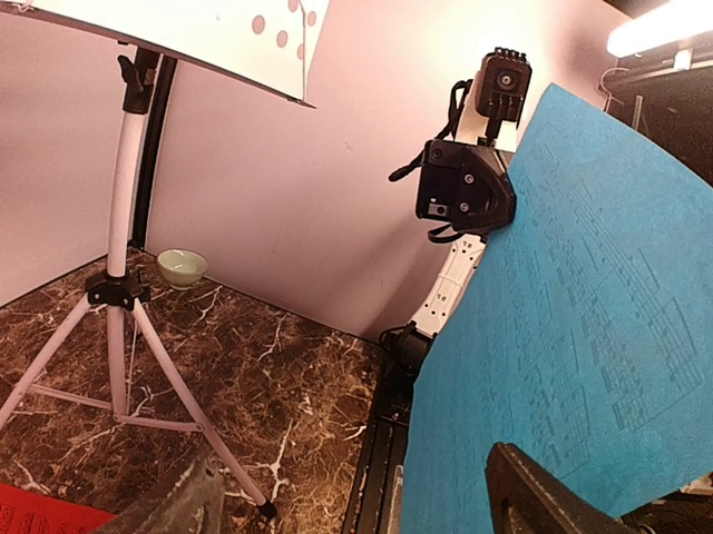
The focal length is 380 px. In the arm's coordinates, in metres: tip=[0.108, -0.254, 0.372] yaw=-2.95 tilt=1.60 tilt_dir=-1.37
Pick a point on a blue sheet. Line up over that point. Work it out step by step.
Blue sheet: pixel (573, 355)
Where the gripper would land: below the image
Error right in the image ≈ 0.070 m
Error up in the image ≈ 0.032 m
Image right, in the arm's axes = (cos(yaw), sin(yaw)) = (cos(-2.95), sin(-2.95)) = (-0.982, -0.190)
Image up, in the arm's axes = (-sin(yaw), cos(yaw)) = (0.190, -0.982)
Move = error right × image right + error up × image up = 0.070 × (-0.982, -0.190) + 0.032 × (0.190, -0.982) = (-0.063, -0.045) m
New position = tip + move = (0.108, -0.254) + (-0.063, -0.045) = (0.045, -0.299) m
Distance to move = √((-0.063)² + (-0.045)²) = 0.077 m
Lined up to begin with (within 0.02 m)? 0.077 ≥ 0.02, so no
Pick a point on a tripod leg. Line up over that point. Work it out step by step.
Tripod leg: pixel (82, 306)
Where the gripper would land: below the image
Error right in the image ≈ -0.235 m
Error up in the image ≈ 0.214 m
Image right, in the arm's axes = (cos(yaw), sin(yaw)) = (cos(-2.95), sin(-2.95)) = (-0.982, -0.190)
Image up, in the arm's axes = (-sin(yaw), cos(yaw)) = (0.190, -0.982)
Move = error right × image right + error up × image up = -0.235 × (-0.982, -0.190) + 0.214 × (0.190, -0.982) = (0.271, -0.165) m
New position = tip + move = (0.108, -0.254) + (0.271, -0.165) = (0.379, -0.419) m
Distance to move = √(0.271² + (-0.165)²) = 0.317 m
Lined up to begin with (within 0.02 m)? 0.317 ≥ 0.02, so no
